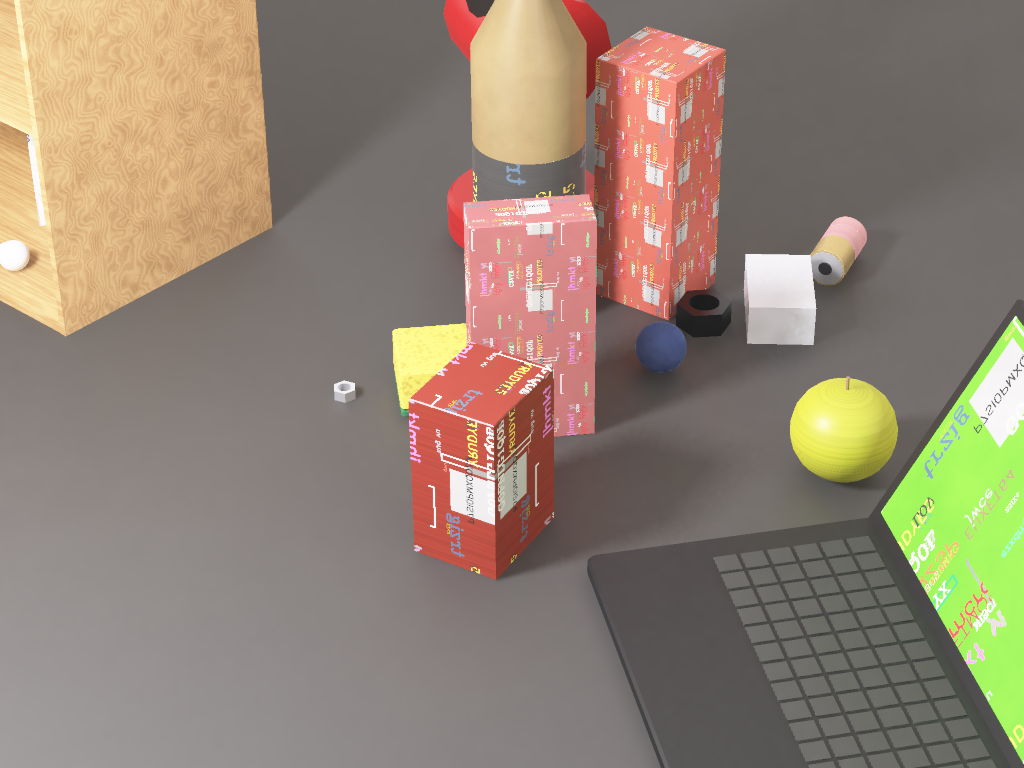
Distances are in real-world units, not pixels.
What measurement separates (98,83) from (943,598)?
749 millimetres

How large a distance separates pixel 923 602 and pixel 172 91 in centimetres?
72.5

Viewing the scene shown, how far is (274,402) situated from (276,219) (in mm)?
282

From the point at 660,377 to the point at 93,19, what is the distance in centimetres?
51.0

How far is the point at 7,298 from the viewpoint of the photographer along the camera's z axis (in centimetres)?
187.1

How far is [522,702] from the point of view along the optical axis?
1.469 meters

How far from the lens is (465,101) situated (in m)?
2.170

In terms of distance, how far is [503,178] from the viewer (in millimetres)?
1753

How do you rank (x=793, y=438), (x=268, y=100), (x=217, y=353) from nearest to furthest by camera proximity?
1. (x=793, y=438)
2. (x=217, y=353)
3. (x=268, y=100)

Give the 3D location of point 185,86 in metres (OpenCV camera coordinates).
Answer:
(-0.260, -0.237, 1.834)

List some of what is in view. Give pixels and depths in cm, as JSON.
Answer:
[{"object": "nut", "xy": [703, 313], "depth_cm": 181.6}, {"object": "block", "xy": [779, 299], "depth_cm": 180.7}]

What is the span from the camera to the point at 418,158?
2077 millimetres

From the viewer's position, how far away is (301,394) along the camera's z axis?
1763mm

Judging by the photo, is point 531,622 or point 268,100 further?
point 268,100

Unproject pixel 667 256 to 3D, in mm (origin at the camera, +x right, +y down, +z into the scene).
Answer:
(123, -100, 1813)

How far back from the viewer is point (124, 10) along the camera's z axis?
1.755 metres

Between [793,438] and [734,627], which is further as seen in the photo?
[793,438]

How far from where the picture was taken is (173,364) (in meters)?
1.799
